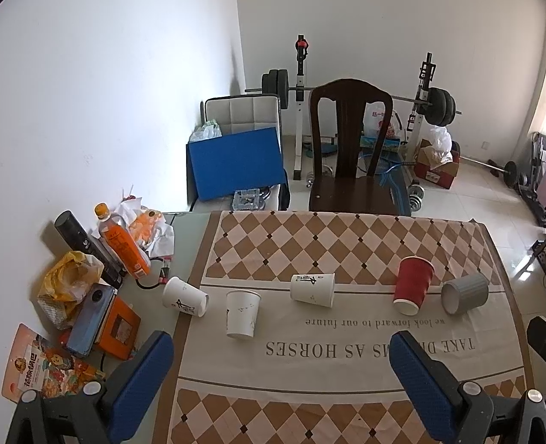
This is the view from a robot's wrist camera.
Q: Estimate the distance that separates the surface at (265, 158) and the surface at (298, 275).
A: It comes to 841 mm.
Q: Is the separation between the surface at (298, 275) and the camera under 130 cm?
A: yes
